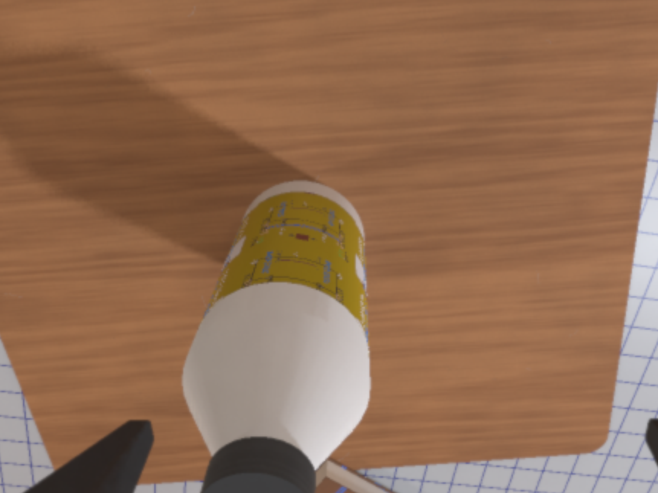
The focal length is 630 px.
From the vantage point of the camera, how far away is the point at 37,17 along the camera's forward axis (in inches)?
10.91

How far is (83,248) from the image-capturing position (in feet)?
1.056

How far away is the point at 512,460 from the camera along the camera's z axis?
375mm

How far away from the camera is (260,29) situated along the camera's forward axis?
0.903 ft

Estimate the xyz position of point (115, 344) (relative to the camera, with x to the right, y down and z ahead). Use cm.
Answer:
(-11.5, 5.3, 34.6)

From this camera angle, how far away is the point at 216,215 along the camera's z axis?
312 millimetres

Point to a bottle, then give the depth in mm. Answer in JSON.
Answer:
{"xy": [280, 365], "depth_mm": 182}

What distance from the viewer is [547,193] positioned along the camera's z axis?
11.83 inches

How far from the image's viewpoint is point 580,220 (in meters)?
0.306

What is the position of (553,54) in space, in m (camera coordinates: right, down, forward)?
(0.099, -0.085, 0.274)

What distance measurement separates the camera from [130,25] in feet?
0.908
